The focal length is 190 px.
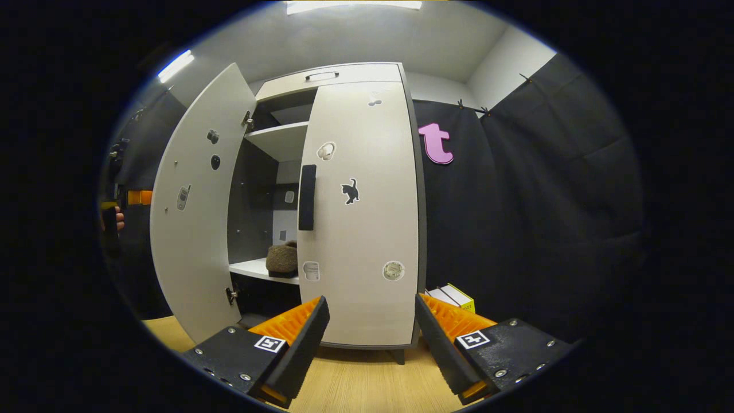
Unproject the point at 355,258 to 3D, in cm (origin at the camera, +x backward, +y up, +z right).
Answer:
(-35.9, -10.9, -2.4)

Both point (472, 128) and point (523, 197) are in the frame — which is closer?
point (523, 197)

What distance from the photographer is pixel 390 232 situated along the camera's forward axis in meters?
0.361

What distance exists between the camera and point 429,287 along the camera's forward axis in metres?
0.760

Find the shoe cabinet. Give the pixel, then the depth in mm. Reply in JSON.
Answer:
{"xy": [344, 212], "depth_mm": 371}

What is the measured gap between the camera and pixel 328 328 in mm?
344

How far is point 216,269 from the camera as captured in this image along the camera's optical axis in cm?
34.4

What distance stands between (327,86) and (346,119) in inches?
7.47

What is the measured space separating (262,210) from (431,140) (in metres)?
0.891

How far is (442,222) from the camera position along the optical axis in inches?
31.57

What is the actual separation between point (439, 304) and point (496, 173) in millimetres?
995

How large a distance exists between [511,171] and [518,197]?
0.156 metres

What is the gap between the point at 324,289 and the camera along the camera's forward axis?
0.355m

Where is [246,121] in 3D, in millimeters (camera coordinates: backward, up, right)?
(-432, 329, -394)

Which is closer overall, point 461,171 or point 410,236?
point 410,236

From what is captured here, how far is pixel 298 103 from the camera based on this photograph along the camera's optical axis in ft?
1.740

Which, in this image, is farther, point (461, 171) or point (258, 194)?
point (461, 171)

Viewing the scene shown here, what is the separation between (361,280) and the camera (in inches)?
13.93
